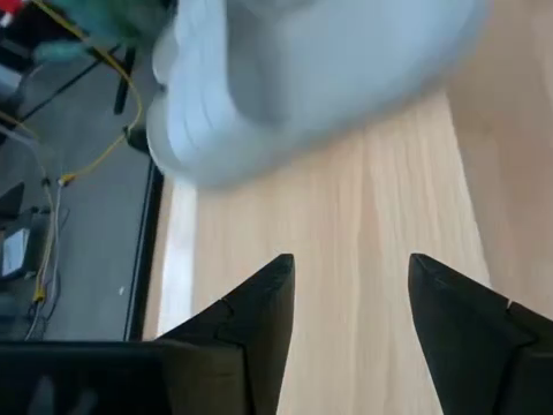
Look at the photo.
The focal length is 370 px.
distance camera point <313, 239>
About 0.22 m.

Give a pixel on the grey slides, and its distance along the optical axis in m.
<310, 69>, 0.23 m

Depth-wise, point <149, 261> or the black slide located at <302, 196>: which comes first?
Not visible.

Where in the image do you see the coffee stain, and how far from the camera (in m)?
Not visible.

